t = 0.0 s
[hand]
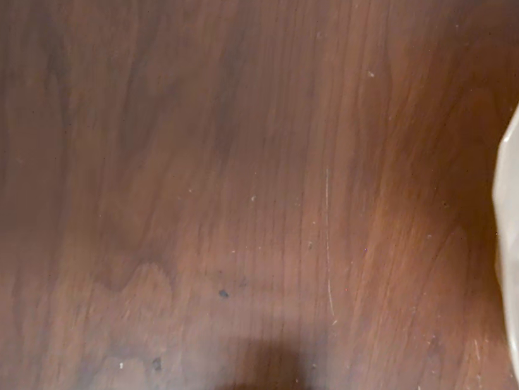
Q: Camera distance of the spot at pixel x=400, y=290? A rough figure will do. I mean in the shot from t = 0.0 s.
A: 19 centimetres.
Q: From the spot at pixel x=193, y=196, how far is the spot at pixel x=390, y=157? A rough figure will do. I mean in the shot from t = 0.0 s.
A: 8 centimetres.
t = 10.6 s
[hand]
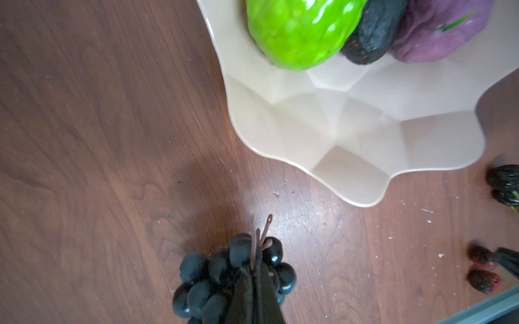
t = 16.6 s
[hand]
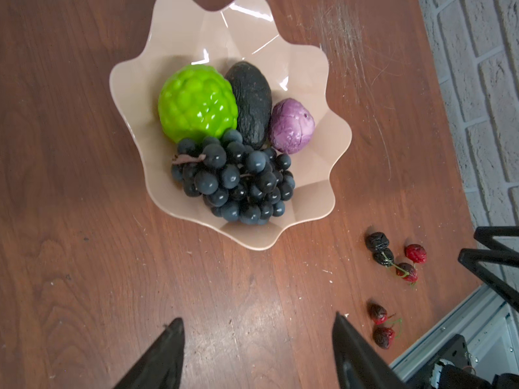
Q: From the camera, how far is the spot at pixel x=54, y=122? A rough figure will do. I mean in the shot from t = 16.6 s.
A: 21 centimetres.
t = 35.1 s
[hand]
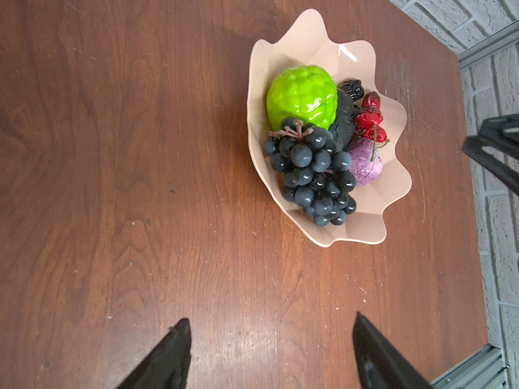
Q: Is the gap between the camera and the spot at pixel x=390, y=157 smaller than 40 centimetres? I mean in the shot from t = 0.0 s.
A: Yes.
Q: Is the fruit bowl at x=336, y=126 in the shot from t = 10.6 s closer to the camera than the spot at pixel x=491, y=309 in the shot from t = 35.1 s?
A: Yes.
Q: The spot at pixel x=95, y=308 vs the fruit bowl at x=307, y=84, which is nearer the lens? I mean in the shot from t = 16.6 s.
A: The spot at pixel x=95, y=308.
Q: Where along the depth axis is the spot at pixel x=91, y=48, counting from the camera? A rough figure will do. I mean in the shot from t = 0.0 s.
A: 16 centimetres.
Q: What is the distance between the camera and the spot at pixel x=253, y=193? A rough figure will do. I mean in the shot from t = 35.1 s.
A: 26 centimetres.
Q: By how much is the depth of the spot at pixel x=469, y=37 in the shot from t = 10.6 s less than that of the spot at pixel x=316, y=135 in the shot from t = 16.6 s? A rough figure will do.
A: 16 centimetres.
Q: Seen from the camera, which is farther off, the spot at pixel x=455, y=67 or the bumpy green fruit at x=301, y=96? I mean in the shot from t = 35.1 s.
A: The spot at pixel x=455, y=67.
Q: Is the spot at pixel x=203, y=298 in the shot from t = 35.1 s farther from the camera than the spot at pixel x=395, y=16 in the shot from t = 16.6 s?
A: No.
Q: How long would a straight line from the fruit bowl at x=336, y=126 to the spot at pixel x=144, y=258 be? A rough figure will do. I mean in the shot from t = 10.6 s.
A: 23 centimetres.
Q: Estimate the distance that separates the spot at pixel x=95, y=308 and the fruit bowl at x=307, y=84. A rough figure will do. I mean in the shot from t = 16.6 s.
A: 34 centimetres.
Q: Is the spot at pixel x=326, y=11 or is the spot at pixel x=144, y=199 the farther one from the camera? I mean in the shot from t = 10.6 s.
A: The spot at pixel x=144, y=199.
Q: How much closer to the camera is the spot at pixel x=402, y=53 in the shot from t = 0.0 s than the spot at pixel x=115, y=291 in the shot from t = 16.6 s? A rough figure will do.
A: 3 centimetres.
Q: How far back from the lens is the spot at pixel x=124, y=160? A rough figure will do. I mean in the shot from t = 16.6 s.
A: 23 centimetres.
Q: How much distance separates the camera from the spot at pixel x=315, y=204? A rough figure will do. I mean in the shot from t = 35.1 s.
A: 20 centimetres.
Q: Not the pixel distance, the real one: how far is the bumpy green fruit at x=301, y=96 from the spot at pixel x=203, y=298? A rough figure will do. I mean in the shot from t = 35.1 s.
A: 21 centimetres.
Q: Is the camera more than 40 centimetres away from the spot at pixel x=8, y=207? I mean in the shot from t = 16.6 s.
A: No.
